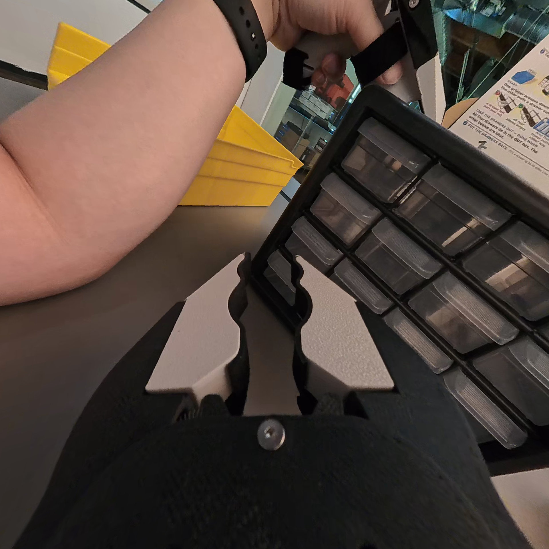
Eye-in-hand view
<question>Work out how far the spot at pixel (x=429, y=227) is from the camera's viewpoint.
[1] 0.6 in [2] 3.0 in [3] 1.4 in [4] 6.6 in</question>
<answer>4</answer>
<question>Tell me the distance between the spot at pixel (x=11, y=441) and the spot at pixel (x=480, y=13).
[1] 142.2 in [2] 199.1 in [3] 390.5 in [4] 278.8 in</question>
<answer>2</answer>
<question>distance from camera to the spot at pixel (x=11, y=441)?
[1] 4.4 in [2] 6.7 in</question>
<answer>1</answer>
<question>depth from camera for the spot at pixel (x=548, y=226)
[1] 1.8 in [2] 3.0 in [3] 5.0 in</question>
<answer>3</answer>
